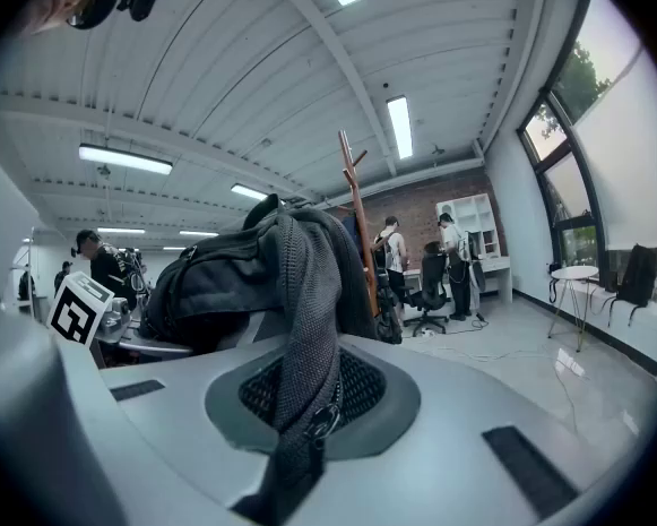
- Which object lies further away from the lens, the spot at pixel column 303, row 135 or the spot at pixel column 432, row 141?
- In this photo, of the spot at pixel column 303, row 135 and the spot at pixel column 432, row 141, the more distant one is the spot at pixel column 432, row 141.
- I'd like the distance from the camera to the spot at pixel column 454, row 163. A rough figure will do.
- The range from the camera to the spot at pixel column 454, row 163 is 246 cm.
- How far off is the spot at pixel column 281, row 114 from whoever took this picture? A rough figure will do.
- Seen from the camera, the spot at pixel column 281, row 114 lies at a depth of 152 cm.
